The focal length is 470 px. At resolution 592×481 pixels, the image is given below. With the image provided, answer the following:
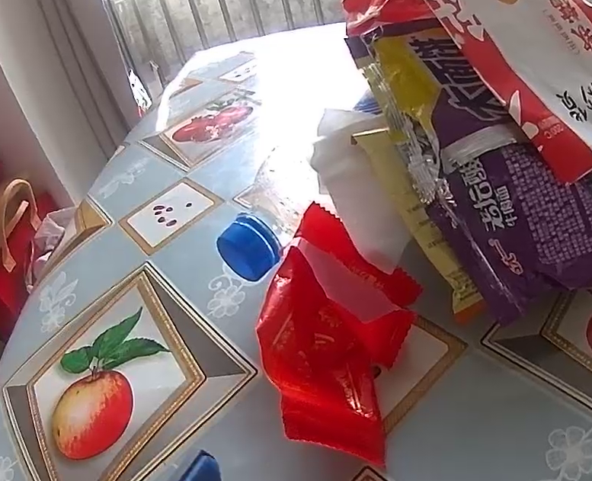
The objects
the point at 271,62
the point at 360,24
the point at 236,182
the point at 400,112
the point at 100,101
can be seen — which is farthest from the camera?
the point at 100,101

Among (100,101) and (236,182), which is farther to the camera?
(100,101)

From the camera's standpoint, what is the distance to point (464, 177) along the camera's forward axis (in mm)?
192

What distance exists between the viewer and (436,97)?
20.8cm

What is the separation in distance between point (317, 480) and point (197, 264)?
0.539 ft

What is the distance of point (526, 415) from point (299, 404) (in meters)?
0.092

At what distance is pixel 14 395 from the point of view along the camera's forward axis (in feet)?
0.849

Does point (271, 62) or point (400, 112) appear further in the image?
point (271, 62)

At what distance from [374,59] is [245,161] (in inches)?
6.85

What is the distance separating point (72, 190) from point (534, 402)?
4.280 feet

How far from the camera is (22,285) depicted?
3.382 ft

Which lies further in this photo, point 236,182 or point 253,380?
point 236,182

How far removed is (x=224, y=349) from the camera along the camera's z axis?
0.237 metres

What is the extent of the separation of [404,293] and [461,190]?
5.8cm

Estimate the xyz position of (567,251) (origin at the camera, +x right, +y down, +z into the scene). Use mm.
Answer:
(116, 1, 180)

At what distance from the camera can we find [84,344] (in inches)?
10.68

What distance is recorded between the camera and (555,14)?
0.234 m

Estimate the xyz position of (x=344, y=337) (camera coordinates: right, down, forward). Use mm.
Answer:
(20, 41, 196)

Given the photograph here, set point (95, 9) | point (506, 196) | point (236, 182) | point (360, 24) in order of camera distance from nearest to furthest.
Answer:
point (506, 196), point (360, 24), point (236, 182), point (95, 9)

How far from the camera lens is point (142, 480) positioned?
7.51 inches

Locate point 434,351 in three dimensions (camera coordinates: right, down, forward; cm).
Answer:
(6.1, 4.9, 19.9)

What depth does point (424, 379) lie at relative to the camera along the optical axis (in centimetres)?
19.0

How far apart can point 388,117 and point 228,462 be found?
17.1cm
